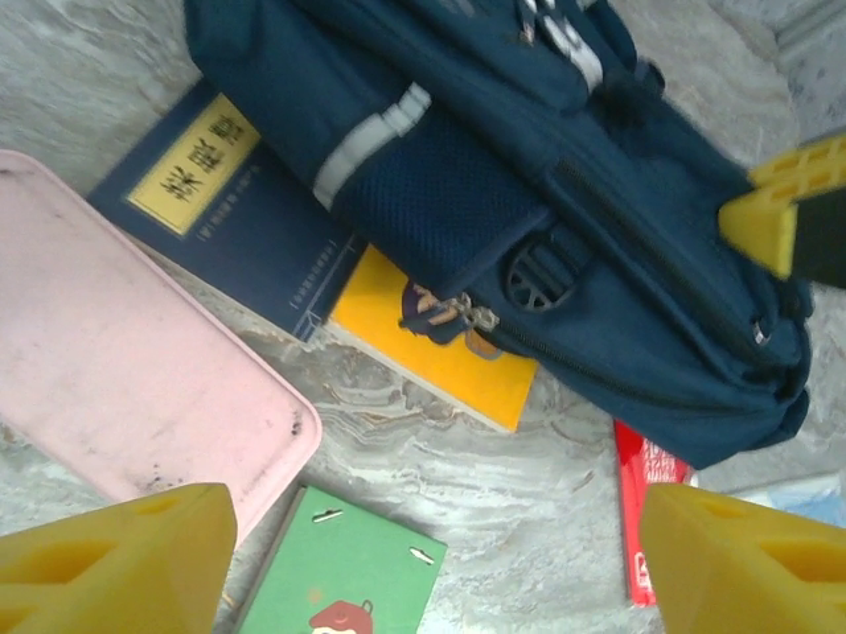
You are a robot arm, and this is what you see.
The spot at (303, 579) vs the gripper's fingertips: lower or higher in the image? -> Lower
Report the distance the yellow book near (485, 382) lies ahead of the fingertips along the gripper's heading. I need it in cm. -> About 21.8 centimetres
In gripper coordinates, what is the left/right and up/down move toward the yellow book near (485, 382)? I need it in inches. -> Right by 1.3 inches and down by 4.4 inches
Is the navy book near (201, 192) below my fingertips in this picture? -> No
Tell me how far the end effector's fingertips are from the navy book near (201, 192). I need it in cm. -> About 24.8 centimetres
